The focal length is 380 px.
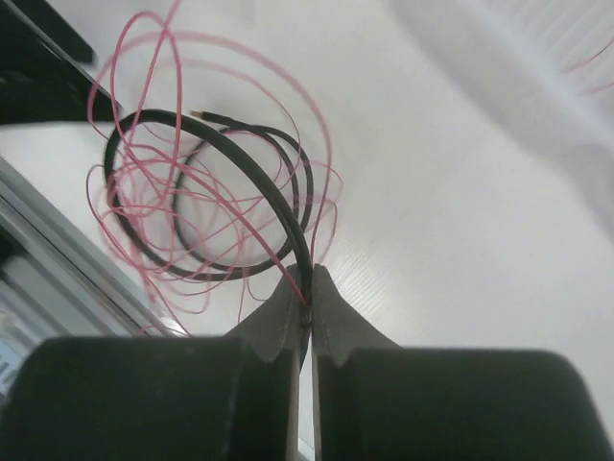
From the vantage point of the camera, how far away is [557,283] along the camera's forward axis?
366mm

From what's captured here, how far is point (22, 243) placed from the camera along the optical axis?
0.350 metres

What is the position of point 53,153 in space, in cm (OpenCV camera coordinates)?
(-24.0, -7.7, 34.9)

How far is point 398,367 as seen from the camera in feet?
0.107

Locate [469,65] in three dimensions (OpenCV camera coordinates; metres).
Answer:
(0.155, -0.162, 0.355)

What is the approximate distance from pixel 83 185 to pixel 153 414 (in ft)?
1.253

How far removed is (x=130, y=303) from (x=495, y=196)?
1.202 feet

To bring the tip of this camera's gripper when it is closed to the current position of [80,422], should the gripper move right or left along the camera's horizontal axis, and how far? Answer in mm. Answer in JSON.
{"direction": "left", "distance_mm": 17}

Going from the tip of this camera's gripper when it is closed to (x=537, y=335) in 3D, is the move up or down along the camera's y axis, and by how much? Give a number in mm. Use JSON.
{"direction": "down", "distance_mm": 82}

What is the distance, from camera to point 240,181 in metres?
0.354

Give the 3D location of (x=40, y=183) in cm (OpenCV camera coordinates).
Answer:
(-25.2, -4.9, 35.0)

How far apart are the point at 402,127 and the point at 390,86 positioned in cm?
4.0

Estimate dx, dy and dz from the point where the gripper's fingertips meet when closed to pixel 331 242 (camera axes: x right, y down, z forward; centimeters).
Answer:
(2.4, -1.1, 20.9)

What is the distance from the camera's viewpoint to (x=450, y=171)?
35.9 cm

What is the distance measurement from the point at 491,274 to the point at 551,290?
2.47 inches

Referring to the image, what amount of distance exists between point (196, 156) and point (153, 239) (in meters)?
0.090

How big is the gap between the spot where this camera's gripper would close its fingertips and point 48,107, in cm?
15.1

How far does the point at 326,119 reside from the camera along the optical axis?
35.4 centimetres

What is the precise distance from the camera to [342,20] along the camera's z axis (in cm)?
35.1

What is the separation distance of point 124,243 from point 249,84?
191 mm

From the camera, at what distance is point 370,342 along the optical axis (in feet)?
0.257

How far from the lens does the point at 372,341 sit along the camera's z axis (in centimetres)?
7.9
